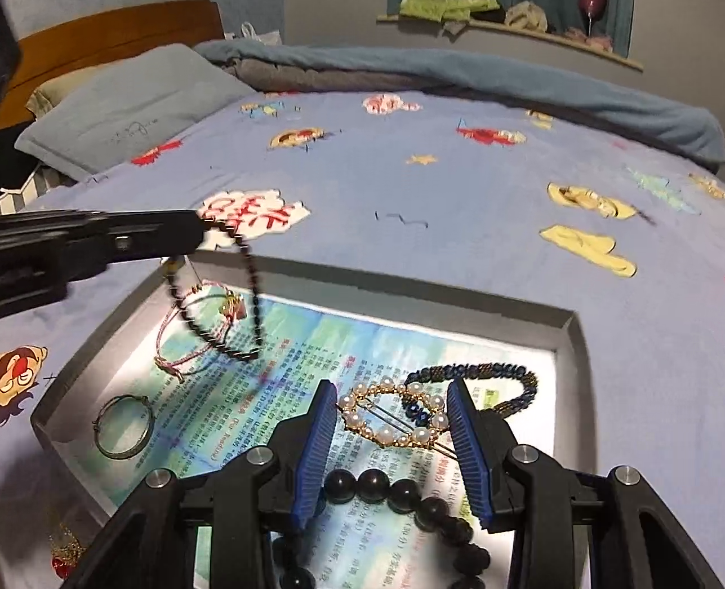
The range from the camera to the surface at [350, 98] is 0.804 m.
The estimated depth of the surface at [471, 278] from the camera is 0.253 m.
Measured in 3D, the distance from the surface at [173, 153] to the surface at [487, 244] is 0.594 m.
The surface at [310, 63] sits 0.930 m from the camera.
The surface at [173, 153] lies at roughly 0.559 m from the camera.
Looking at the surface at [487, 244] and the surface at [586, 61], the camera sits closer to the surface at [487, 244].
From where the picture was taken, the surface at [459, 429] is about 0.097 m away.
